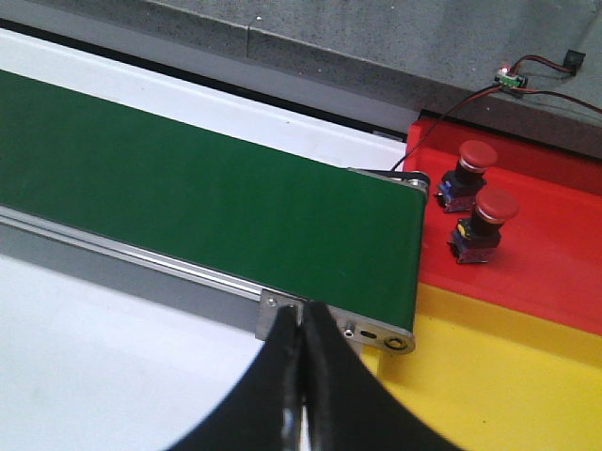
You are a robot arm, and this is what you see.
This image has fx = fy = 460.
**Operator check: the red button at 496,204 left or right of TCP?**
right

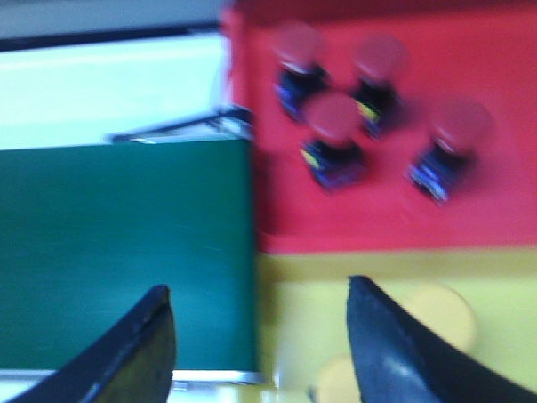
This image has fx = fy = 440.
**Operator check: the red plastic tray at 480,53 left or right of TCP?**
right

